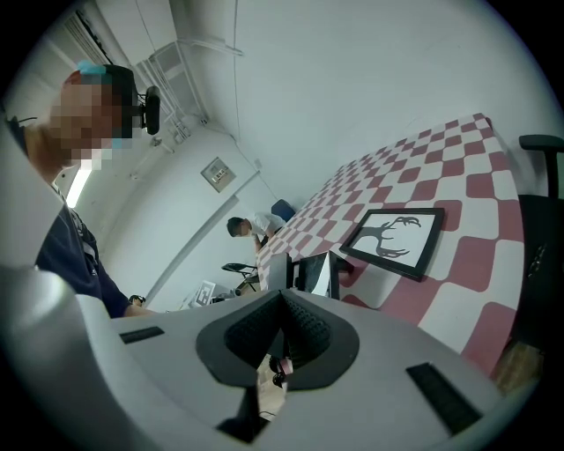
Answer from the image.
distance from camera to the spot at (257, 216) - 63.0 in
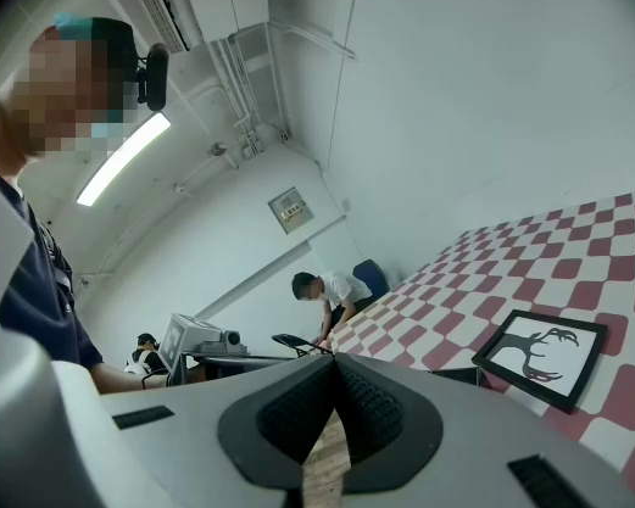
distance from camera to the spot at (170, 229) - 100.9 in
